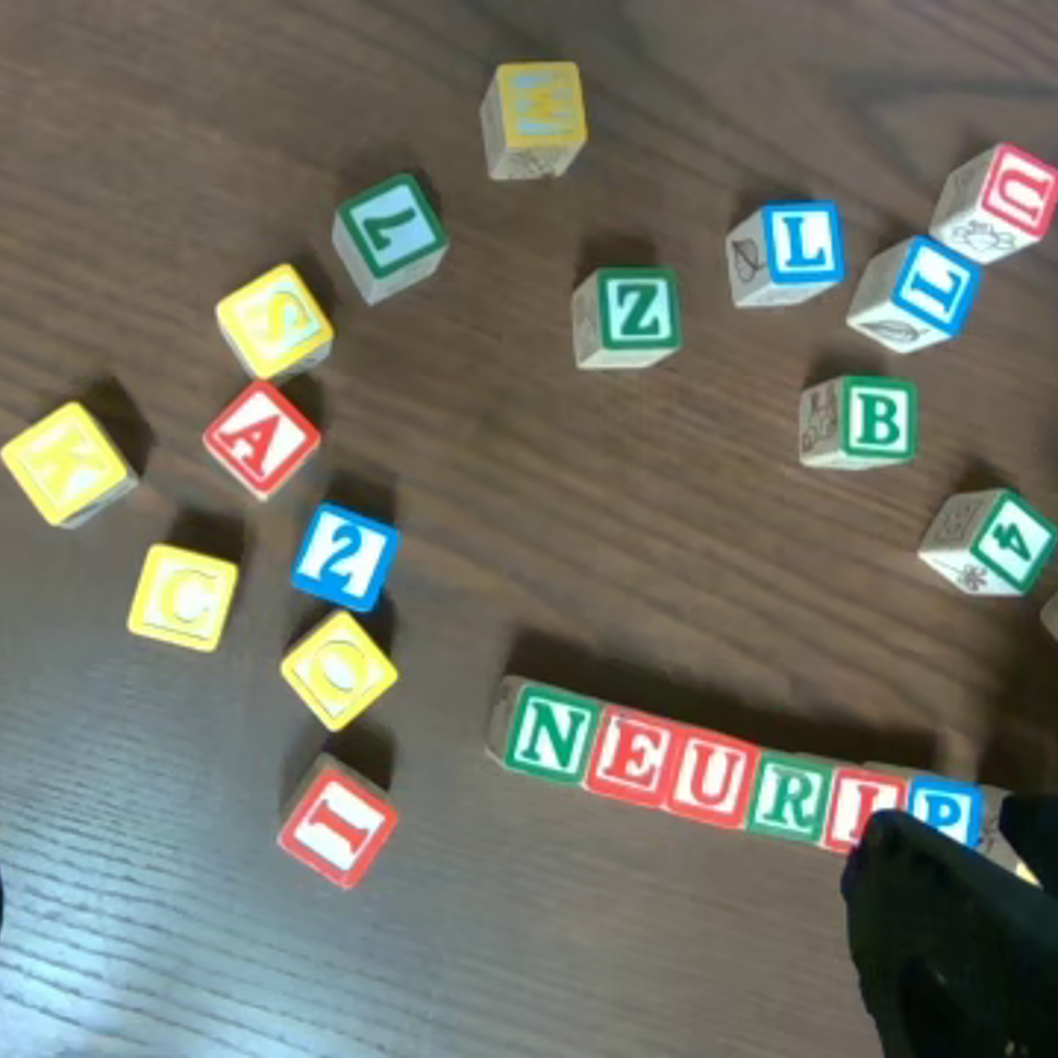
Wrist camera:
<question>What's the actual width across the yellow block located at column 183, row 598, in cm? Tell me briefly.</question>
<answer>About 3.0 cm.</answer>
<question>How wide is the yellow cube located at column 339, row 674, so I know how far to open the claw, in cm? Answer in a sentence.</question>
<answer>I'd say 3.0 cm.</answer>
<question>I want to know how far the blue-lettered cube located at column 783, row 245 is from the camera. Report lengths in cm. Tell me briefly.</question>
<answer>35.0 cm from the camera.</answer>
